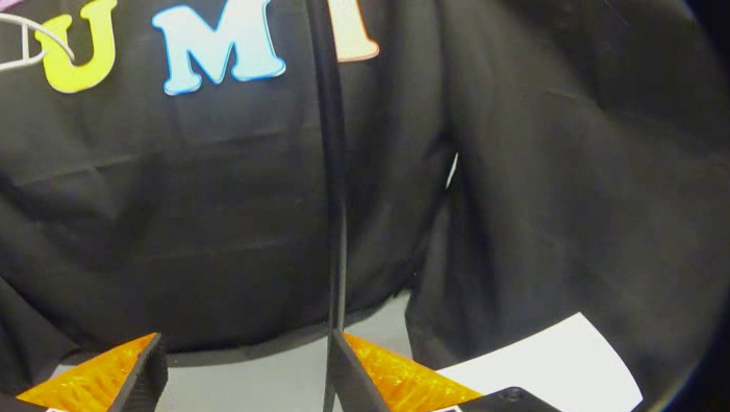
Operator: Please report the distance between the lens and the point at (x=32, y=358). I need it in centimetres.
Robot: 70.0 cm.
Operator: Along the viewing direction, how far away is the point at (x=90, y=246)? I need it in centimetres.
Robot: 75.2 cm.
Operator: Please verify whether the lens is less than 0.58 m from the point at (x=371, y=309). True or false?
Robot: False.
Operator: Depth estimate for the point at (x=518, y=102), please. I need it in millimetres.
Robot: 685 mm.
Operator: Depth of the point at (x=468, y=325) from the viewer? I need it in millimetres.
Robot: 994 mm.
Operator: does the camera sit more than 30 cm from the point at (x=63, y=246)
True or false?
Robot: True.
